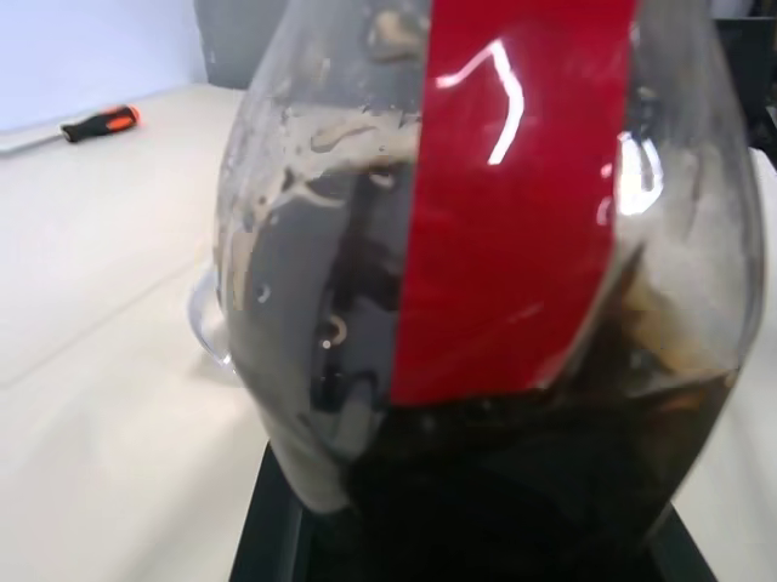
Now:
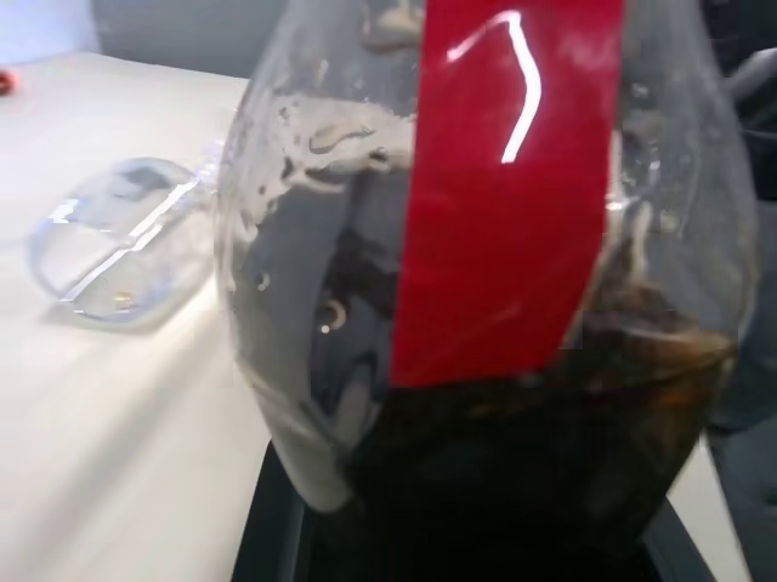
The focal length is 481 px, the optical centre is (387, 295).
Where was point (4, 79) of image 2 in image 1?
[130, 114]
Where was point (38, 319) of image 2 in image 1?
[188, 372]
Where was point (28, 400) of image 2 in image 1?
[191, 471]
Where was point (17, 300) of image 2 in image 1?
[166, 349]
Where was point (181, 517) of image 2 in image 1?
out of view
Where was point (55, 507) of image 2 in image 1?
out of view
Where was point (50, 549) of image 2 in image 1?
out of view
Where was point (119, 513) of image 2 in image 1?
out of view
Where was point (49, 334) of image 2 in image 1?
[201, 390]
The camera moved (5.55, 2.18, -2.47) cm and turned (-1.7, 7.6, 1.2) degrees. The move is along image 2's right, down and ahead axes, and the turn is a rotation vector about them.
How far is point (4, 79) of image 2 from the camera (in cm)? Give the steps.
Same point in image 1: (130, 114)
Lens distortion: too large to triangulate
Depth by eye ≈ 57.1 cm
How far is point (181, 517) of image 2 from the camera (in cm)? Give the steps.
Same point in image 1: out of view, so can't triangulate
Depth by eye ≈ 17.2 cm
